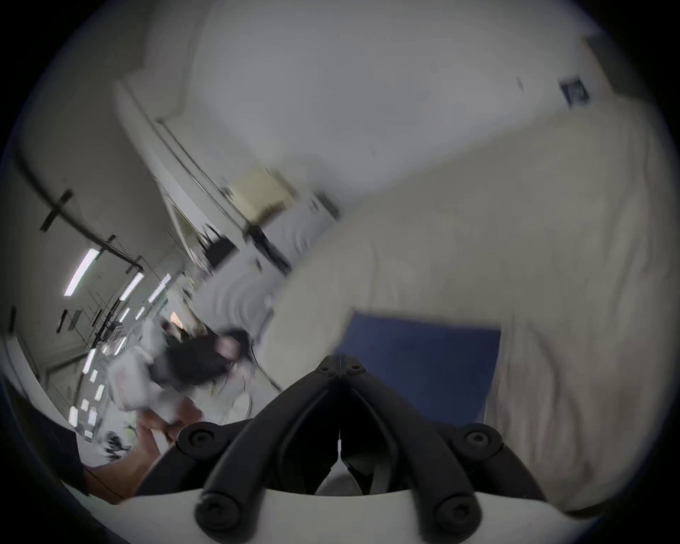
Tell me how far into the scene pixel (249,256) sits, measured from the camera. 1.2 metres
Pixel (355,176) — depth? 1.4 metres
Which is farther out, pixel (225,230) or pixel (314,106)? pixel (225,230)
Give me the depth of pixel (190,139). 1.7 metres
